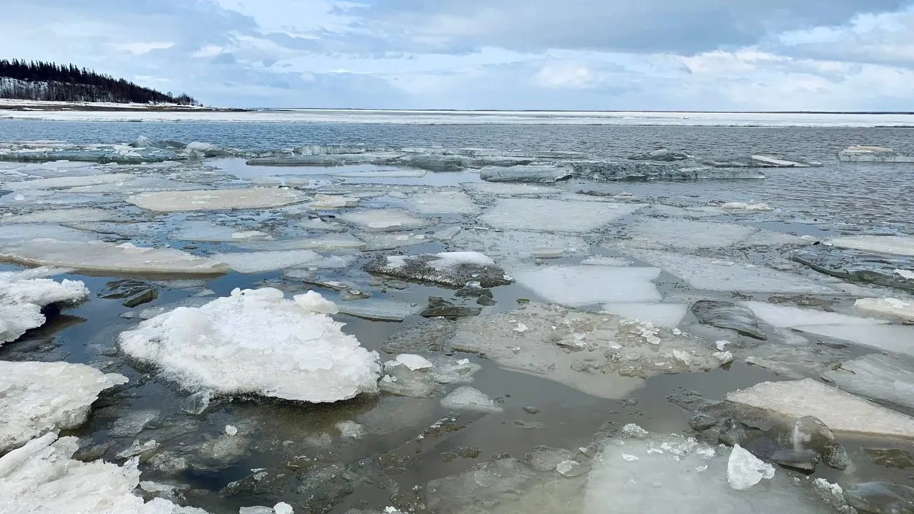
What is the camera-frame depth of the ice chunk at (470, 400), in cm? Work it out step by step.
Edges: (440, 402), (501, 408)
Physical span parallel to the image plane ≈ 29.7 cm
Apparent span = sqrt((501 - 440)^2 + (408 - 402)^2) = 61 px
Focal length ≈ 560 px
Distance = focal length * physical span / apparent span = 560 * 29.7 / 61 = 272.7 cm
